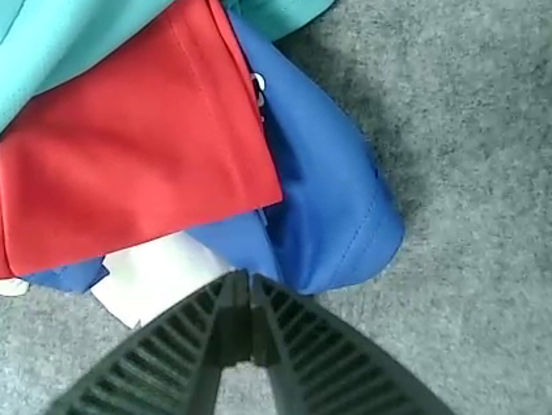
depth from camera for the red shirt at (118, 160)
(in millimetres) About 212 mm
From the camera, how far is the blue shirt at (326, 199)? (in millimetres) About 242 mm
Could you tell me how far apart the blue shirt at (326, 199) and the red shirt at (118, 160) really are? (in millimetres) About 84 mm
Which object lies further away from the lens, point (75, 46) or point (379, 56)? Point (379, 56)
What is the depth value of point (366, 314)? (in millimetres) About 274 mm
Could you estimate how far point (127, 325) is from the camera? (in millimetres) About 304 mm
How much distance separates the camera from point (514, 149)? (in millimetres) About 258 mm
